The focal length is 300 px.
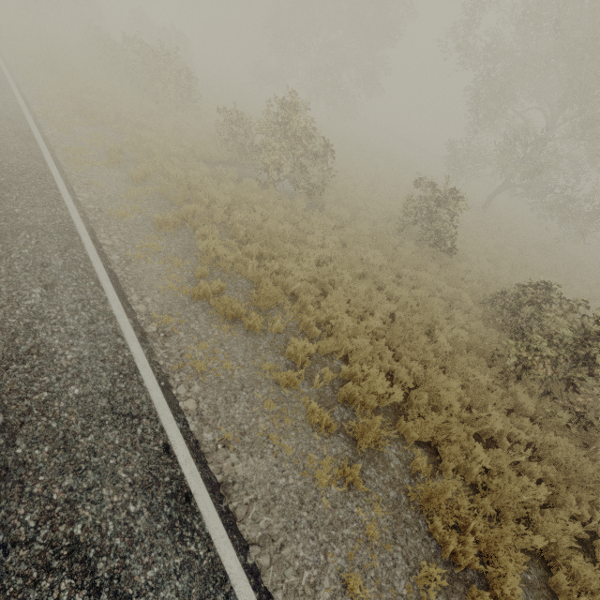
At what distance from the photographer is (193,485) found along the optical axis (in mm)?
3832

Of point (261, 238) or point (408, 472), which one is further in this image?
point (261, 238)

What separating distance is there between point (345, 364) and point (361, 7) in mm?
32798

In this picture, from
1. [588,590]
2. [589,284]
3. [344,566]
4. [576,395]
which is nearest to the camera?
[344,566]

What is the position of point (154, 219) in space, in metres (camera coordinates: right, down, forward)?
(-3.92, -2.16, 8.07)

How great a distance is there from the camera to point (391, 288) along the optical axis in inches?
377

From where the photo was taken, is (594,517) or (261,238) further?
(261,238)

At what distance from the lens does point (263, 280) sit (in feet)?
23.6

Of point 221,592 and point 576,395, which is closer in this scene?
point 221,592

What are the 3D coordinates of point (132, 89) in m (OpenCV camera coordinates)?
(-10.18, -12.80, 18.25)

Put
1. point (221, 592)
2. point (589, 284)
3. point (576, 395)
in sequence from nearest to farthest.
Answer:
point (221, 592), point (576, 395), point (589, 284)

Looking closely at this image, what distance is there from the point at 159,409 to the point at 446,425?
16.7 ft

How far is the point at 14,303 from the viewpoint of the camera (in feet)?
16.0

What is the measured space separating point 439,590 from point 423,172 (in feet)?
105

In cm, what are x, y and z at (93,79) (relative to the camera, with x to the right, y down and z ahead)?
(-1142, -1220, 1658)

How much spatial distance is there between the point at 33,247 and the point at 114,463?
4814 mm

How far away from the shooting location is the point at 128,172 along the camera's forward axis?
10102 mm

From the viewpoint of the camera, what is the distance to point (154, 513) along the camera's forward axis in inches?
137

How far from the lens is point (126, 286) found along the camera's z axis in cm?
617

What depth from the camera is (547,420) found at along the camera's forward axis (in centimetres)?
718

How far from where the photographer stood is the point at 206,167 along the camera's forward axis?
1164 centimetres
